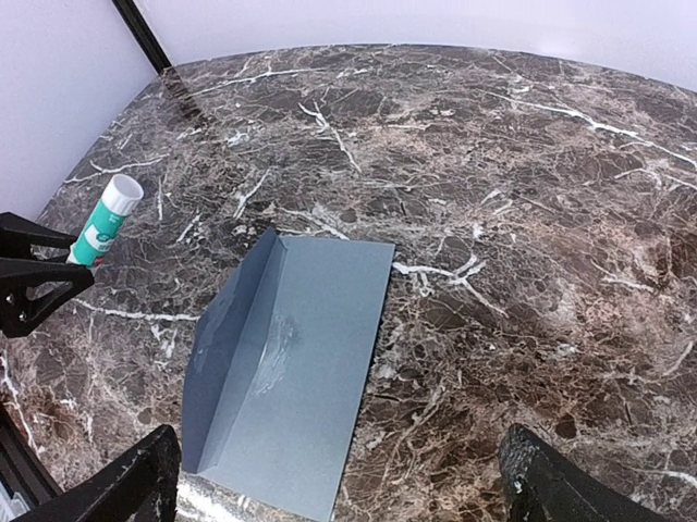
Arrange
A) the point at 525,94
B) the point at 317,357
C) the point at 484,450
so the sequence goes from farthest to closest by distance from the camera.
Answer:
the point at 525,94 → the point at 317,357 → the point at 484,450

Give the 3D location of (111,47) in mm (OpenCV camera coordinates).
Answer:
(-496, -470, 619)

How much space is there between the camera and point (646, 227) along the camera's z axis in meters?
0.251

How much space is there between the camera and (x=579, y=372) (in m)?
0.215

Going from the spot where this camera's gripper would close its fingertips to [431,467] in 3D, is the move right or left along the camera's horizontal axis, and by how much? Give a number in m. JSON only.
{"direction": "right", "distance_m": 0.060}

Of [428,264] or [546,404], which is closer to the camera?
[546,404]

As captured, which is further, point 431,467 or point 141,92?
point 141,92

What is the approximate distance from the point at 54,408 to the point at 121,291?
15.7 centimetres

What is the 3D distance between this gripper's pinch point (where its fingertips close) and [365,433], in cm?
15.6

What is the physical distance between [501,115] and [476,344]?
0.258 meters

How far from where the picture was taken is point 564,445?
19.3cm

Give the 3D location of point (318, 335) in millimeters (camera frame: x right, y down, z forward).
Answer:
(-15, 55, 278)

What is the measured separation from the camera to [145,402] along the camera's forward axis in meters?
0.287

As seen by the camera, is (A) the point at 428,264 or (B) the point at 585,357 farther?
(A) the point at 428,264

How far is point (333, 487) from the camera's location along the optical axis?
21.7 cm

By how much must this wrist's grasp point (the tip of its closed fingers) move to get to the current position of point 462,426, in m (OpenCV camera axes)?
(0.081, 0.057, 0.127)

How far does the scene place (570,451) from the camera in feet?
0.622

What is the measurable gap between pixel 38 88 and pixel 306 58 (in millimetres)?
525

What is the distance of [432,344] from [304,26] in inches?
22.30

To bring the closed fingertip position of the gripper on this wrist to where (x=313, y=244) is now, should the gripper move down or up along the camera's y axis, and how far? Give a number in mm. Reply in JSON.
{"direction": "up", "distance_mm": 68}

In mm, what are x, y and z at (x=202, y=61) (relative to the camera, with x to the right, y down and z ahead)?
(-282, -414, 660)

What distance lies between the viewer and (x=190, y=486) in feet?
0.783

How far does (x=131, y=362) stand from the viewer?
0.313 meters

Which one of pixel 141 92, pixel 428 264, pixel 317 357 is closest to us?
pixel 317 357

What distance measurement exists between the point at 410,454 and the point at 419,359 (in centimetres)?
6.7

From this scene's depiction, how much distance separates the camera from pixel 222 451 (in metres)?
0.246

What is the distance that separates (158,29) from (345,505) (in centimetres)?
91.4
